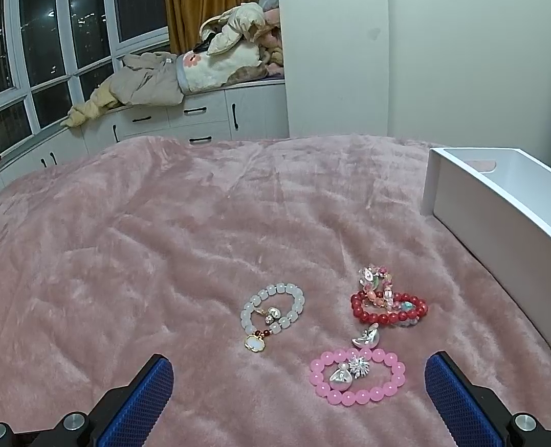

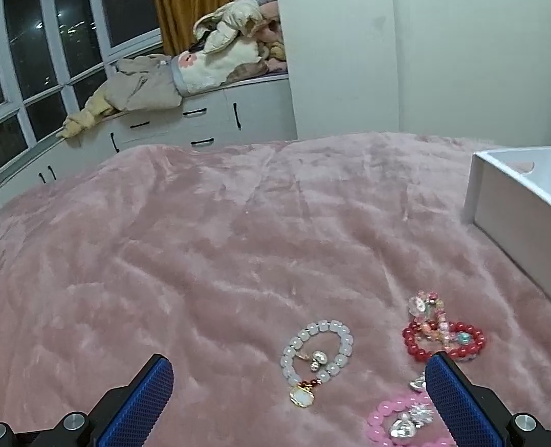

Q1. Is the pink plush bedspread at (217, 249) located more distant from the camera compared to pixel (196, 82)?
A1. No

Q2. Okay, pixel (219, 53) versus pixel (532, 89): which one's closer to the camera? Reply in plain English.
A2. Going with pixel (532, 89).

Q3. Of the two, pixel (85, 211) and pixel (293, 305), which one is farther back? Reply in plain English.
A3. I think pixel (85, 211).

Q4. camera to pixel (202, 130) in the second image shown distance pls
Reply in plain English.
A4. It's roughly 155 centimetres from the lens.

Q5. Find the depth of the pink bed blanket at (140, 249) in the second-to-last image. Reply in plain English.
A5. Maybe 38 centimetres.

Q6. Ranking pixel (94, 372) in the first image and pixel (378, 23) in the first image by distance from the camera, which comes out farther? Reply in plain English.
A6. Pixel (378, 23) in the first image.

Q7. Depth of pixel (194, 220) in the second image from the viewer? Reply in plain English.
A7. Close to 42 centimetres.

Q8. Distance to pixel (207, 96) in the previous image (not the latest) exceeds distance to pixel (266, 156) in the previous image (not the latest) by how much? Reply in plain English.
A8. 89 centimetres farther.

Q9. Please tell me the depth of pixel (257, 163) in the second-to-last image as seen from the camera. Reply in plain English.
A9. Pixel (257, 163) in the second-to-last image sits about 59 centimetres away.

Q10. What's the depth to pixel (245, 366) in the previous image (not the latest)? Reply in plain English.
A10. Looks like 25 centimetres.

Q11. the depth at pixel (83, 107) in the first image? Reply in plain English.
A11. It's roughly 162 centimetres from the lens.

